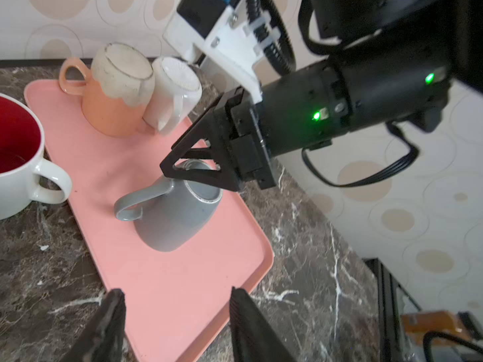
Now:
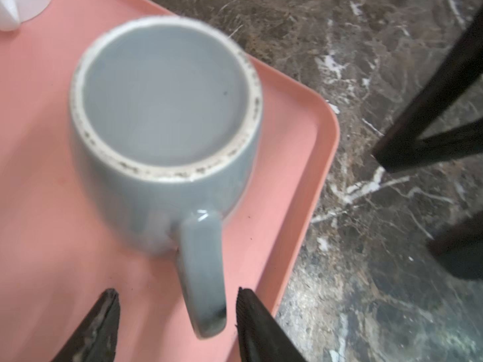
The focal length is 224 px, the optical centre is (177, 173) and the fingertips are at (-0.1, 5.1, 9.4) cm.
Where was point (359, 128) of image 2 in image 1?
[280, 269]
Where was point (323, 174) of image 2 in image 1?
[260, 278]
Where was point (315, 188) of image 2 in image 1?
[257, 280]
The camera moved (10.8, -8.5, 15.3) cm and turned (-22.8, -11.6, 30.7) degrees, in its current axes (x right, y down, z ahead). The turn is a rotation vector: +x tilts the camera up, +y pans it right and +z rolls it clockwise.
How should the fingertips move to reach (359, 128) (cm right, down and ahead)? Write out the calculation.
Same point in image 1: (280, 269)
Lens distortion: small, but non-square pixels can throw off triangulation
Depth ≈ 19.1 cm
Right of the camera ≈ 15.6 cm
Down from the camera ≈ -3.6 cm
From the fingertips = (right, down, depth) - fingertips = (15.6, -3.6, 19.1) - (-0.1, 5.1, 9.4) = (15.7, -8.7, 9.7) cm
Would the fingertips close on that exact spot? no
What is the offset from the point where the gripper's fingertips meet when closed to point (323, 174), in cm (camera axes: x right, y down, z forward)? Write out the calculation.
Same point in image 1: (260, 278)
Lens distortion: small, but non-square pixels can throw off triangulation
Depth ≈ 15.8 cm
Right of the camera = (x - centre x) · depth / focal length = (323 - 177) · 15.8 / 224 = 10.3 cm
Down from the camera = (y - centre y) · depth / focal length = (174 - 173) · 15.8 / 224 = 0.1 cm
From the fingertips = (right, down, depth) - fingertips = (10.3, 0.1, 15.8) - (-0.1, 5.1, 9.4) = (10.4, -5.0, 6.4) cm
Would the fingertips close on that exact spot? no
